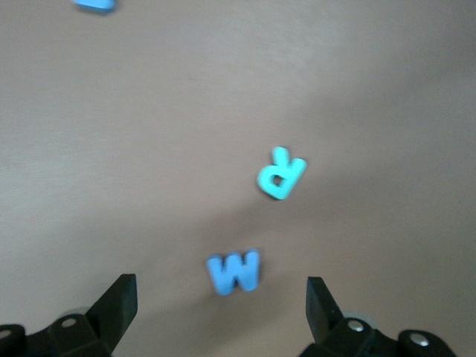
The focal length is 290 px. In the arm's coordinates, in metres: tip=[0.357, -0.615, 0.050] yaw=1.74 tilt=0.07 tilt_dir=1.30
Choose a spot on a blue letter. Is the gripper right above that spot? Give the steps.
Blue letter: at (232, 271)
Spot straight below the gripper: (222, 252)
Offset right in the image ≈ 0.008 m
Offset up in the image ≈ -0.014 m
Image right, in the arm's axes = (cos(yaw), sin(yaw)) = (cos(1.74), sin(1.74)) = (-0.168, 0.986)
Image up, in the arm's axes = (-sin(yaw), cos(yaw)) = (-0.986, -0.168)
Move = offset right × image right + offset up × image up = 0.008 × (-0.168, 0.986) + (-0.014) × (-0.986, -0.168) = (0.012, 0.010) m
Target = tip + move = (0.357, -0.615) + (0.012, 0.010) = (0.369, -0.605) m
Distance to move = √(0.012² + 0.010²) = 0.016 m
Lined up (within 0.02 m)? 0.016 < 0.02, so yes
